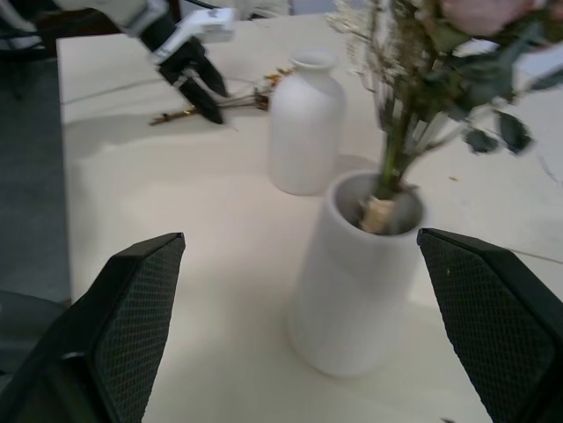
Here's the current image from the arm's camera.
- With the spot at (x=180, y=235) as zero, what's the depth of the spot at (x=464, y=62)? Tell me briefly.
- Depth difference is 0.039 m.
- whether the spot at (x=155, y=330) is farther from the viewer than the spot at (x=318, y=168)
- No
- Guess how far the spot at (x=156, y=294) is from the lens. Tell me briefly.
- That's 0.078 m.
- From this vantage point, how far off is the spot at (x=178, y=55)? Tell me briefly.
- It's roughly 0.400 m from the lens.
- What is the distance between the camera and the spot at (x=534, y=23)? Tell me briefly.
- That's 0.120 m.
